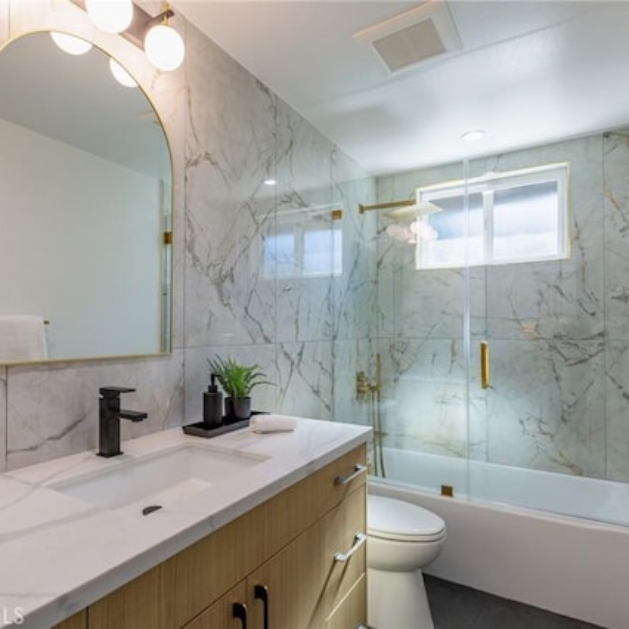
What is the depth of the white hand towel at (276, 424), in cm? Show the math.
Edges: (249, 423), (297, 423)
Real size: about 16.8 cm
Size in the image = 297 - 249 = 48 px
Focal length: about 430 px
Depth = focal length * real size / size in the image = 430 * 16.8 / 48 = 150.5 cm
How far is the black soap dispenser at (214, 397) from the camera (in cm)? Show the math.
Edges: (213, 373), (213, 427)
Real size: about 19.2 cm
Size in the image = 427 - 373 = 54 px
Depth = focal length * real size / size in the image = 430 * 19.2 / 54 = 152.9 cm
